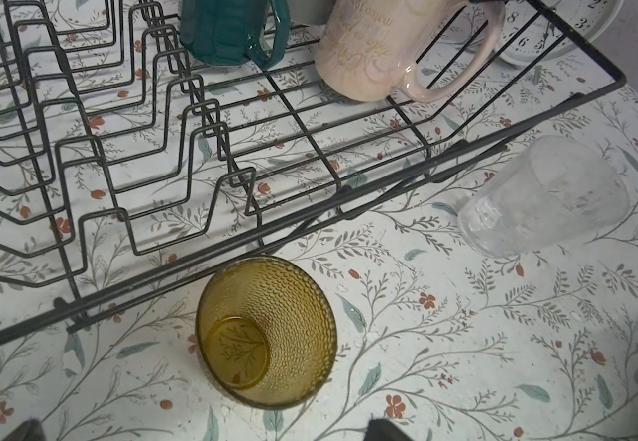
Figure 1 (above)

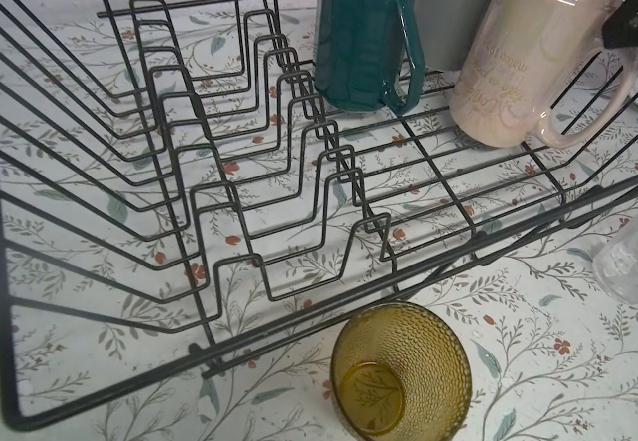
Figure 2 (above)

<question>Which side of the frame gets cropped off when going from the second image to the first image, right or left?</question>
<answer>left</answer>
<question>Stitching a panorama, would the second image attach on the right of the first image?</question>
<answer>no</answer>
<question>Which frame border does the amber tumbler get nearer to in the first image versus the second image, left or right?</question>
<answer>left</answer>
